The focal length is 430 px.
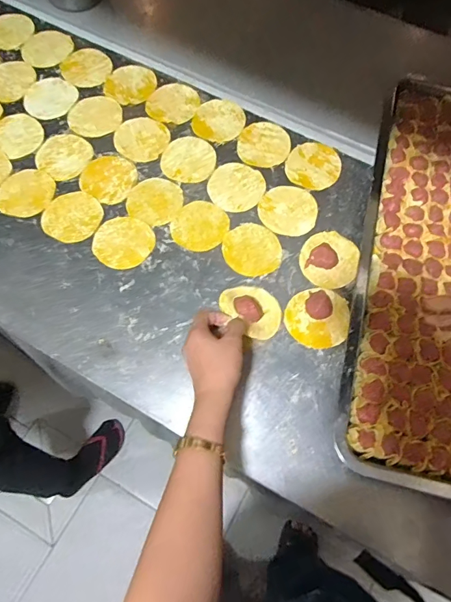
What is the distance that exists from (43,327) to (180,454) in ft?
0.873

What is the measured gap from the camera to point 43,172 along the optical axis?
0.632 metres

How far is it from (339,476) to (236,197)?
1.292ft

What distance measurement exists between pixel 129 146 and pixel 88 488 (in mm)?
957

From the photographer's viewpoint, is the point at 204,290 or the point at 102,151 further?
the point at 102,151

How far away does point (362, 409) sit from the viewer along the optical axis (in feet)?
1.598

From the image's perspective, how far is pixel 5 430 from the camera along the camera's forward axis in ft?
3.006

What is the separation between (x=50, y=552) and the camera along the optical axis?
1151mm

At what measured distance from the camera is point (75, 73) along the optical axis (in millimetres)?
707

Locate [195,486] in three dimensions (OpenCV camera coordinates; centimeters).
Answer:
(-2.5, 15.6, 36.1)

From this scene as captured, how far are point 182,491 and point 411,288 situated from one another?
0.369 meters

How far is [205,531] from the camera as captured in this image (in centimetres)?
34.0

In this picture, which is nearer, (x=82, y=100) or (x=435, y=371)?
(x=435, y=371)

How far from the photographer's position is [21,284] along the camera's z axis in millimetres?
564

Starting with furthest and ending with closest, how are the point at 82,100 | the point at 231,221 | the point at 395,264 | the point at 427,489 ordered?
the point at 82,100, the point at 231,221, the point at 395,264, the point at 427,489

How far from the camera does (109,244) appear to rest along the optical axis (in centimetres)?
59.3

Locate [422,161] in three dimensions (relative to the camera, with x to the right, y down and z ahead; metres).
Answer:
(0.285, -0.201, 0.616)

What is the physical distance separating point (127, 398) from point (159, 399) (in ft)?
0.130

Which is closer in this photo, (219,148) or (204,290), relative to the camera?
(204,290)

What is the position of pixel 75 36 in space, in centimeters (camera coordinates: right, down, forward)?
(-26.0, -45.7, 73.3)

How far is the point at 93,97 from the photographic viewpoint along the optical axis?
68.8 centimetres

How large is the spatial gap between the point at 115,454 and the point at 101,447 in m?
0.048

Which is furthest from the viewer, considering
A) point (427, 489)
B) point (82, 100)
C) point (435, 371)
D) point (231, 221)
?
point (82, 100)
